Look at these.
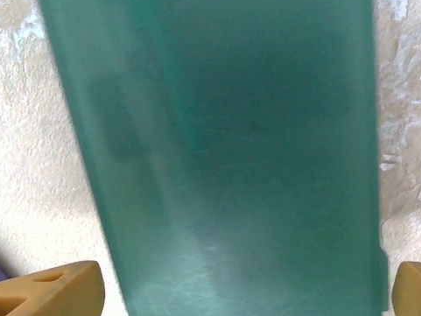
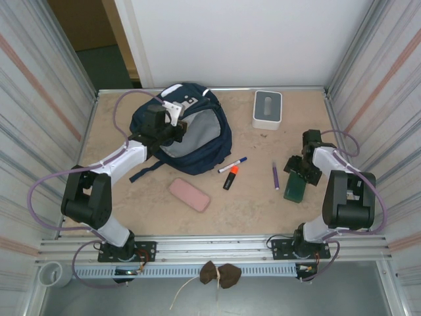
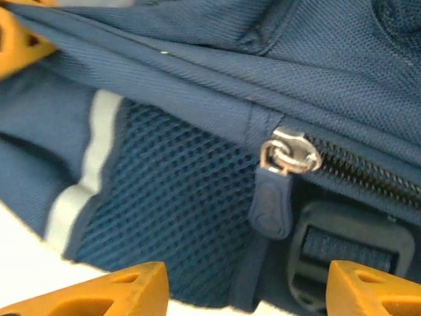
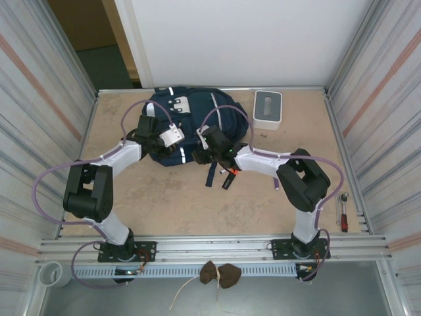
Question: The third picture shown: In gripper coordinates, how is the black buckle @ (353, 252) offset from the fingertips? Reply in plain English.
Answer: The move is 3.1 cm right, 0.1 cm up and 0.9 cm forward.

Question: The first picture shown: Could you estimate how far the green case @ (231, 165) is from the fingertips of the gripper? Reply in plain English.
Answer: 3.3 cm, roughly.

